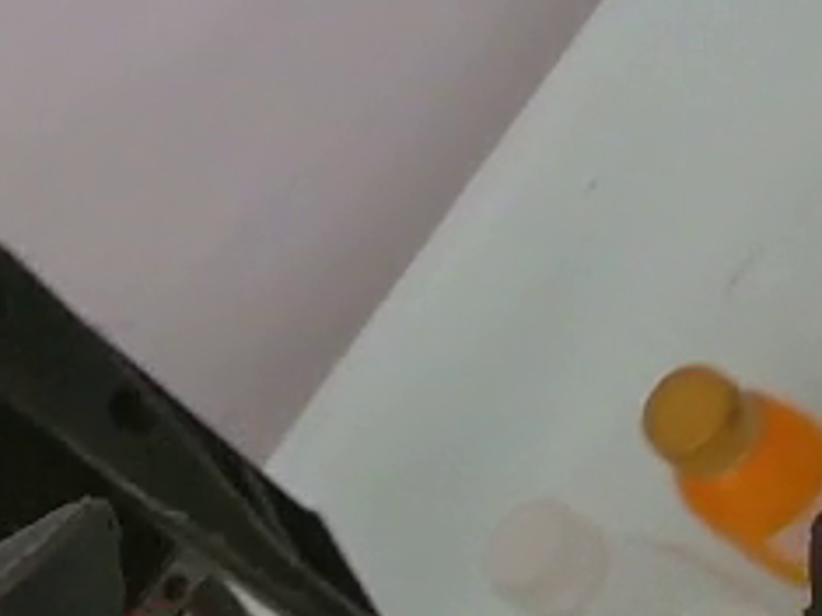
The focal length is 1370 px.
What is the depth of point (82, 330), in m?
0.26
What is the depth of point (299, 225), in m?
0.89
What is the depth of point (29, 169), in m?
0.79
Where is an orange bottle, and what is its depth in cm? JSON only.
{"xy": [757, 463], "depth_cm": 52.6}
